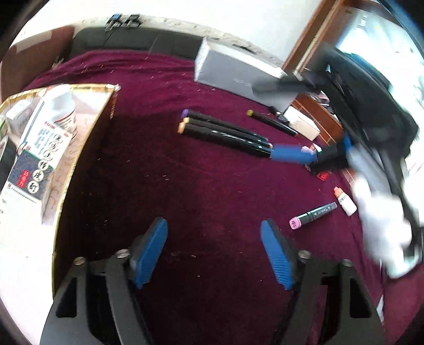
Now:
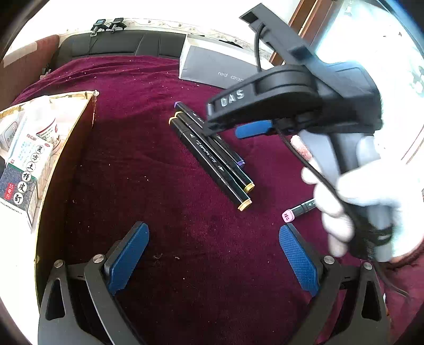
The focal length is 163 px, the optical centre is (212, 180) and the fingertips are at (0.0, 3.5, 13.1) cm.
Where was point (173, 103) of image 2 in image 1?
[190, 106]
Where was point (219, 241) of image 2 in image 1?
[232, 242]
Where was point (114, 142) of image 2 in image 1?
[133, 139]
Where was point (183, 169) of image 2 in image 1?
[201, 171]
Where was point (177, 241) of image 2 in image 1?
[194, 239]
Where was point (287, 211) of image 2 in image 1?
[294, 218]
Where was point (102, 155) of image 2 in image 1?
[121, 151]
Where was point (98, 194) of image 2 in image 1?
[117, 190]
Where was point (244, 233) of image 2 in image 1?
[255, 237]
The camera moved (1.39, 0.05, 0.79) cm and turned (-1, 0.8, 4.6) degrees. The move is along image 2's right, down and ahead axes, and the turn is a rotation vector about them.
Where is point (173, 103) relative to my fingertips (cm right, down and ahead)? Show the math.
Match in image 1: (190, 106)
Lens distortion: too large to triangulate
Depth ≈ 23.9 cm
Right of the camera ≈ -6.4 cm
Down from the camera ≈ -12.3 cm
From the fingertips = (right, down, depth) - fingertips = (-6.4, -12.3, 23.9) - (0.0, 3.5, 13.1) = (-6.4, -15.8, 10.8) cm
If I closed now, would that point be between the fingertips? no
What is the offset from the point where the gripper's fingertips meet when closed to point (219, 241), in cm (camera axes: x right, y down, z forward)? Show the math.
Match in image 1: (232, 242)
Lens distortion: too large to triangulate
Depth ≈ 12.5 cm
Right of the camera ≈ 0.5 cm
Down from the camera ≈ 4.9 cm
From the fingertips = (right, down, depth) - fingertips = (0.5, 4.9, 12.5) - (0.0, 3.5, 13.1) = (0.5, 1.4, -0.6) cm
If I closed now, would that point be between the fingertips? maybe
